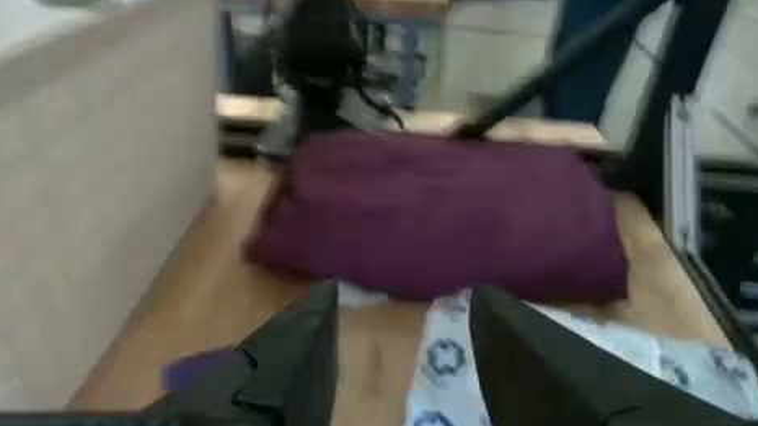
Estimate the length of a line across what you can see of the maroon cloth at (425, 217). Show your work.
Real size ~ 29.5 cm
Endpoints: (268, 205), (617, 233)
Size in pixels = sqrt((617 - 268)**2 + (233 - 205)**2) = 350 px
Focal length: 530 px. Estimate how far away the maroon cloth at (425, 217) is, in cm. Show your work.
Depth = focal length * real size / size in pixels = 530 * 29.5 / 350 = 44.7 cm
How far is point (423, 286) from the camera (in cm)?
40.5
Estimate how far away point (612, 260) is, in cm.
41.3
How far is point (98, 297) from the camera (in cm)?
33.9
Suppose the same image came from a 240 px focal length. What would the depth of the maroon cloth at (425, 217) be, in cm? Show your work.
Depth = focal length * real size / size in pixels = 240 * 29.5 / 350 = 20.2 cm
